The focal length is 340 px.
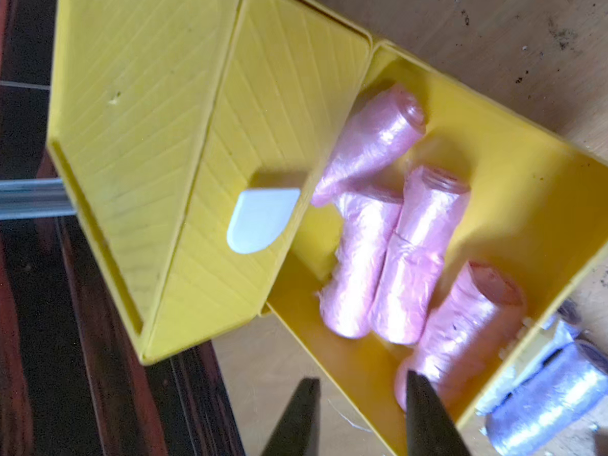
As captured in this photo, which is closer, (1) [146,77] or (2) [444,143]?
(1) [146,77]

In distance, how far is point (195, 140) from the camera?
0.142 metres

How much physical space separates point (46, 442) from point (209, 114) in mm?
570

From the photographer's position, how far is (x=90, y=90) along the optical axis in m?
0.234

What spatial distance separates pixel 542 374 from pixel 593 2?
246 millimetres

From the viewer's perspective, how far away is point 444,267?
8.63 inches

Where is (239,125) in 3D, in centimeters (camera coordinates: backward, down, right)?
(-14.1, -3.9, -2.5)

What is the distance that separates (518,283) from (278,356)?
36.6 centimetres

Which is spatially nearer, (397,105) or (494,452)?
(397,105)

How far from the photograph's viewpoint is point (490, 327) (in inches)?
7.04

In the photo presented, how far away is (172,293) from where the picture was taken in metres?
0.184

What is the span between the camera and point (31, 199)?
60.2 centimetres

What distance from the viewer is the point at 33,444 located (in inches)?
20.29

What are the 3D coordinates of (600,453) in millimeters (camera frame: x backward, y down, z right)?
(-232, 153, 216)

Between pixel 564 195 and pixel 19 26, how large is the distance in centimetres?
51.3

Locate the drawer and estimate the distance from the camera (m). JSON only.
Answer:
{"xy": [155, 108], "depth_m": 0.170}

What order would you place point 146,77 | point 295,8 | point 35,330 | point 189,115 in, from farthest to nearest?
1. point 35,330
2. point 146,77
3. point 189,115
4. point 295,8

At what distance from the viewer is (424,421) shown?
0.076 m
